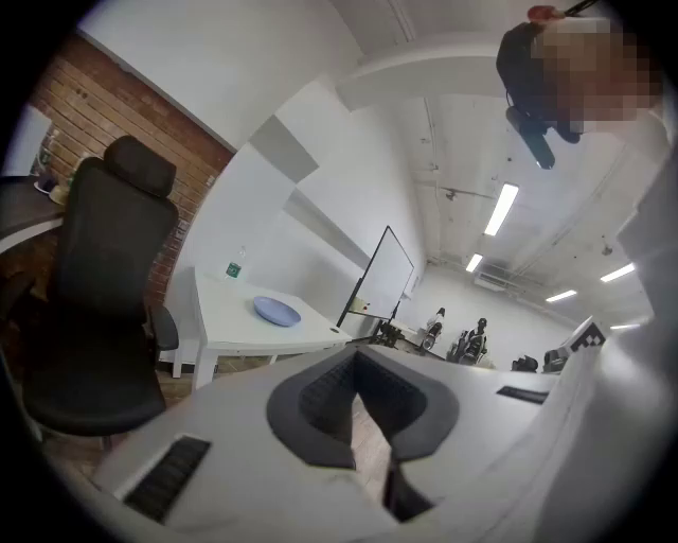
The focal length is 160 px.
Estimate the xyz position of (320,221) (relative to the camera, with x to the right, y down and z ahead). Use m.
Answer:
(-0.223, -0.469, 1.506)

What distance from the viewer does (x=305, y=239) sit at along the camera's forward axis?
144.3 cm

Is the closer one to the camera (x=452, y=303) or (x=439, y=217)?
(x=439, y=217)

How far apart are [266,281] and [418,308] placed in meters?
4.56

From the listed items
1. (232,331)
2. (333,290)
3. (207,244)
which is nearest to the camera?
(232,331)

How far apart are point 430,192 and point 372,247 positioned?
1733mm

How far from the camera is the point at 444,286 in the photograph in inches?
175.96

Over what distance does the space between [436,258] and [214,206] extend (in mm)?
5380

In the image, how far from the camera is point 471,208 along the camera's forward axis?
235.9 cm

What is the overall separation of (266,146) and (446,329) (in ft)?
17.64

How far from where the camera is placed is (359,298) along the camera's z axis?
1.47 m

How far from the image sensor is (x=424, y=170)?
220.0 centimetres

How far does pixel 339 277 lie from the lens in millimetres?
2026

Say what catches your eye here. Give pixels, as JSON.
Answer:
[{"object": "chair", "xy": [100, 309]}]

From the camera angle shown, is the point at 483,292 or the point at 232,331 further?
the point at 483,292

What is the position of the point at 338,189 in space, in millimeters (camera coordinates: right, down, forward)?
(-44, -713, 1334)

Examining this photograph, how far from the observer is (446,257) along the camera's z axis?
14.513 ft

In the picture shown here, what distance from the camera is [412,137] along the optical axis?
176.7 cm
